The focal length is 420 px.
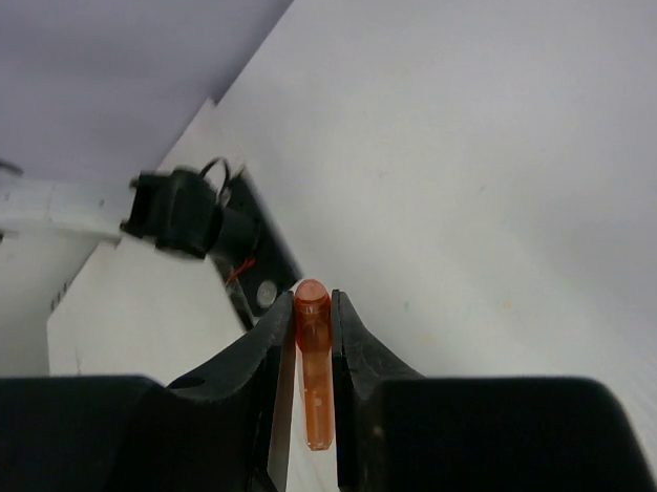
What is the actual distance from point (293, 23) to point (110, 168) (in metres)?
0.383

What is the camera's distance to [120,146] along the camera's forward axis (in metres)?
0.670

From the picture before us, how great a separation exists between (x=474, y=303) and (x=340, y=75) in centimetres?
30.5

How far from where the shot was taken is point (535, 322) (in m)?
0.292

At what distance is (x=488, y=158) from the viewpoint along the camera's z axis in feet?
1.129

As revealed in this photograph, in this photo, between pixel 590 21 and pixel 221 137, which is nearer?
pixel 590 21

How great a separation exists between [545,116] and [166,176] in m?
0.335

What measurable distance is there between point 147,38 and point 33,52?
14.1 cm

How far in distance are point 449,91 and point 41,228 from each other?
1.431ft

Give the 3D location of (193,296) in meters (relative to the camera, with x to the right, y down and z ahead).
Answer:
(-0.179, 0.067, 0.549)

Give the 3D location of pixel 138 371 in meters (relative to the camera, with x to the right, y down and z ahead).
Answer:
(-0.272, 0.180, 0.587)

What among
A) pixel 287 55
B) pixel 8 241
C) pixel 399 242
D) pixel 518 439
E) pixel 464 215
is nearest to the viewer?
pixel 518 439

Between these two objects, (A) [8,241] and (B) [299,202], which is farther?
(A) [8,241]

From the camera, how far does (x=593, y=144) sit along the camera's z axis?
0.298 m

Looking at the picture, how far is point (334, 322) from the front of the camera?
112 mm

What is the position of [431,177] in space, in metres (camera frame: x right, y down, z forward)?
(0.093, -0.061, 0.373)

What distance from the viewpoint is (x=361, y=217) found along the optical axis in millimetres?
410

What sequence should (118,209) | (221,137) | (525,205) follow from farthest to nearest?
(221,137) → (118,209) → (525,205)

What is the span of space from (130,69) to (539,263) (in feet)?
1.942

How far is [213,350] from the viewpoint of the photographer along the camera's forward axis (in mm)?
499

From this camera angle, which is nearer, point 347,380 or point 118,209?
point 347,380

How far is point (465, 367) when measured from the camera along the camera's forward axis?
315 millimetres

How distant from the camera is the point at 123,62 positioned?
22.96 inches
